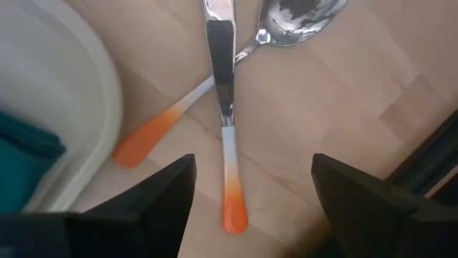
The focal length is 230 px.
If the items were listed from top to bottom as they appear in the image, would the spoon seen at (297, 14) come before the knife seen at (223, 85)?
yes

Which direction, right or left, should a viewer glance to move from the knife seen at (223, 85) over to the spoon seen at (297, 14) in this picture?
right

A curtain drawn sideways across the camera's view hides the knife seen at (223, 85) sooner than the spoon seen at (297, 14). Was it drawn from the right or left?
left

